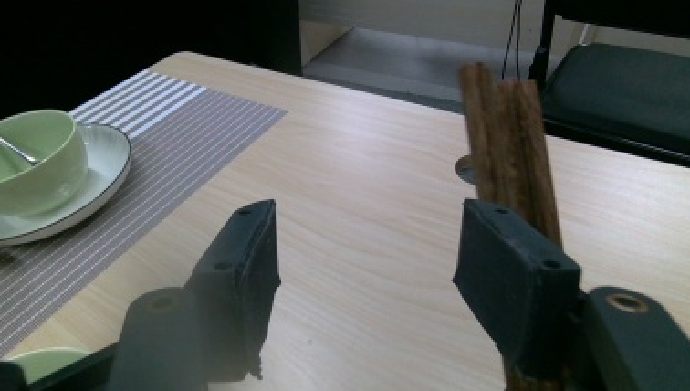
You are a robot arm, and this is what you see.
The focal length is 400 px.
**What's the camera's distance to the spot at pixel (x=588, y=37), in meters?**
The depth is 1.284 m.

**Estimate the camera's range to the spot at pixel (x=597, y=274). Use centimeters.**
Estimated at 30.6 cm.

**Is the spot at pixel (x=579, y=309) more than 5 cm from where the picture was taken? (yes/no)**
yes

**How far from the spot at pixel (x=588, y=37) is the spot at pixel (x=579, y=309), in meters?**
About 1.512 m, straight-line.

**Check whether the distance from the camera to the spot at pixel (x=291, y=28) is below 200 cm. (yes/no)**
yes

